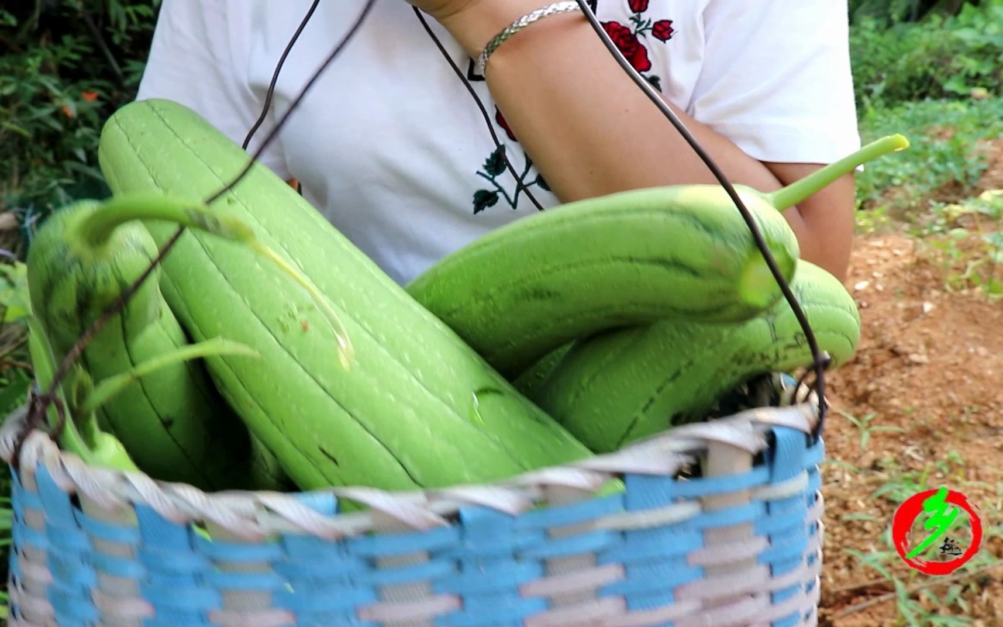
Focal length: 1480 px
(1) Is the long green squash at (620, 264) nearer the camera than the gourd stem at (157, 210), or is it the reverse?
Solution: The gourd stem is nearer.
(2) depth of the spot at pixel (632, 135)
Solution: Roughly 104.5 centimeters from the viewpoint.
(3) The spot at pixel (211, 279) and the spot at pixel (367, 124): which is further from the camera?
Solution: The more distant is the spot at pixel (367, 124).
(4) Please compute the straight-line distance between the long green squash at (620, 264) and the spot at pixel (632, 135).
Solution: Around 24.0 centimeters, point to point.
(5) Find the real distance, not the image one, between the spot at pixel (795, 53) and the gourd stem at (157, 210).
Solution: Estimated: 59.0 centimeters.
